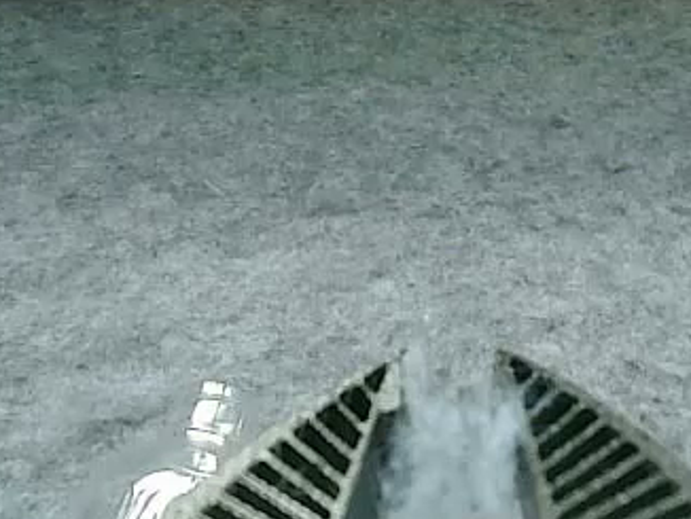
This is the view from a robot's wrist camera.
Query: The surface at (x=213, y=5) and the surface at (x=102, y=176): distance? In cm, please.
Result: 10.9 cm.
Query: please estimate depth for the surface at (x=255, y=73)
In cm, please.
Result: 35.6 cm.
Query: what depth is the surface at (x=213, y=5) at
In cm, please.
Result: 38.6 cm.
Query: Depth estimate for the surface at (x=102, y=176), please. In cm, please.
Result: 31.0 cm.
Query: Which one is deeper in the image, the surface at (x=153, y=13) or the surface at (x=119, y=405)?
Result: The surface at (x=153, y=13).
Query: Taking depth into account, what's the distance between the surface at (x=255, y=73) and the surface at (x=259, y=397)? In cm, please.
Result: 14.8 cm.
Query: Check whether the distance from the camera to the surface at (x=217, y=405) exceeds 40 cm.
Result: No.
